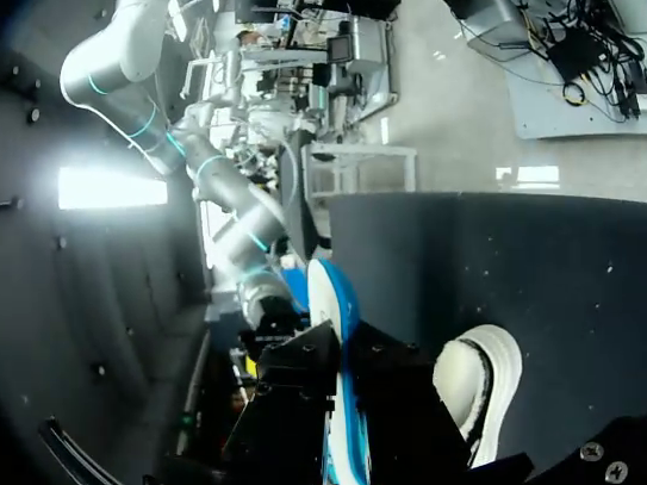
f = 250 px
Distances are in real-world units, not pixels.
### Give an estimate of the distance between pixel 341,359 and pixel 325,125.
Around 315.4 cm, point to point.

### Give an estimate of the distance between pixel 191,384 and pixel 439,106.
Around 469.2 cm, point to point.

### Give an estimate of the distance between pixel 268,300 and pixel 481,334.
Around 32.5 cm, point to point.

